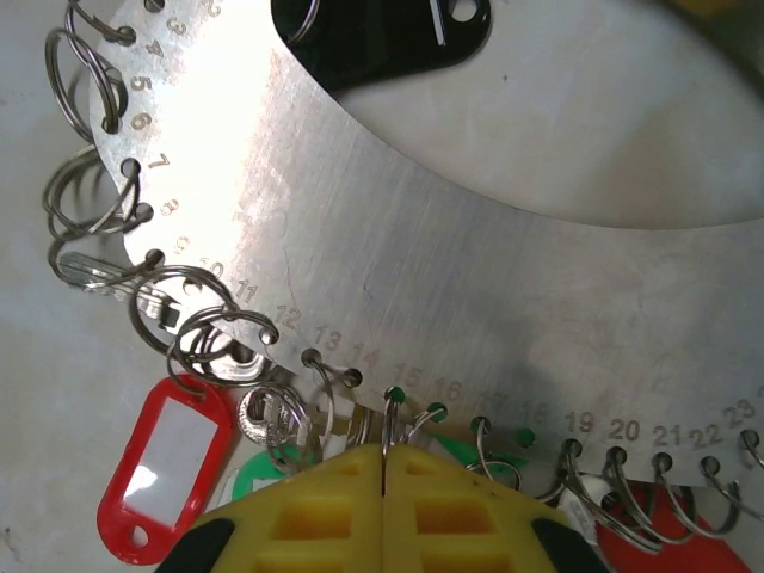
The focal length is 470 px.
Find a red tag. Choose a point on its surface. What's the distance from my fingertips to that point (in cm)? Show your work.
Where the fingertips would meet: pixel (385, 468), depth ≈ 9.3 cm
Red tag: pixel (162, 482), depth ≈ 11.1 cm
Forward = object depth - fingertip depth = 11.1 - 9.3 = 1.8 cm
Right of the fingertips ≈ -5.3 cm
Down from the fingertips ≈ 1.0 cm
Straight-line distance = √(forward² + right² + down²) = √(1.8² + (-5.3)² + 1.0²) = 5.7 cm
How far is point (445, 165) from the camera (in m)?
0.103
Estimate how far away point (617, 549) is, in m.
0.104
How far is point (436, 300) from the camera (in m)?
0.100
